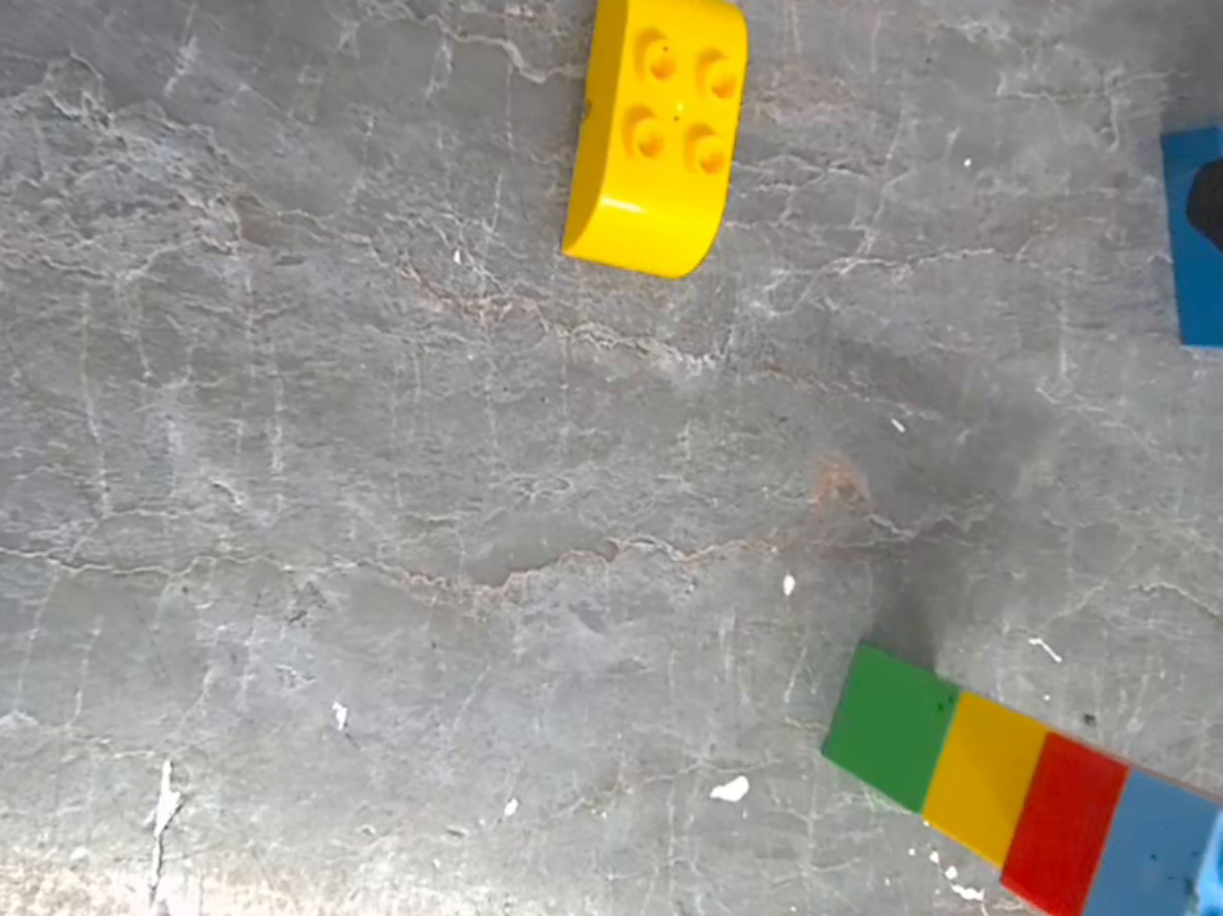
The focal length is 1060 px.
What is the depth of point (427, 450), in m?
0.242
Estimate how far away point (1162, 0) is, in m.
0.320
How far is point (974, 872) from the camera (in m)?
0.324
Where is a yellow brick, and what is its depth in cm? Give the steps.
Location: (991, 746)
Endpoints: (959, 841), (1006, 707)
Size in pixels = sqrt((1006 - 959)^2 + (841 - 707)^2) = 142 px
Actual size: about 3.2 cm
Distance from the camera = focal length * actual size / size in pixels = 1060 * 3.2 / 142 = 23.9 cm
